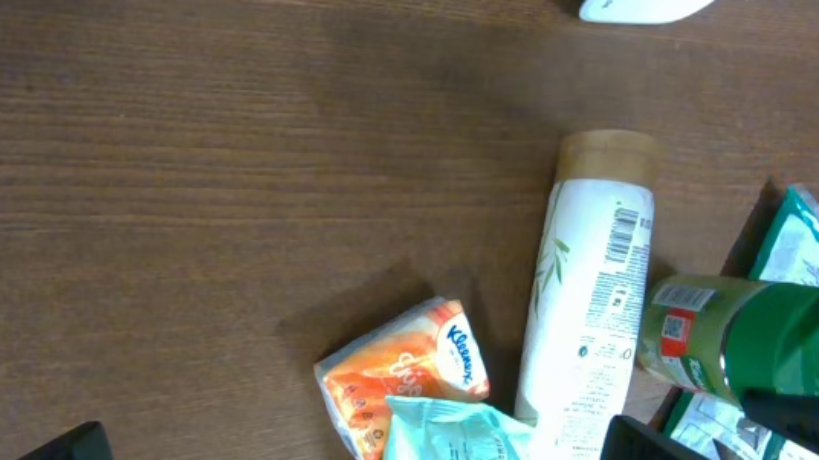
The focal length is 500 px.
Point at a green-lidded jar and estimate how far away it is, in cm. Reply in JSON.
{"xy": [741, 333], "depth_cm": 23.3}
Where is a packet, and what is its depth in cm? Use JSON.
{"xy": [414, 359], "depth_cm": 22.6}
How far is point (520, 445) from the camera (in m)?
0.238
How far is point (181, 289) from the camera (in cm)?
22.1
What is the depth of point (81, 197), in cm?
20.8
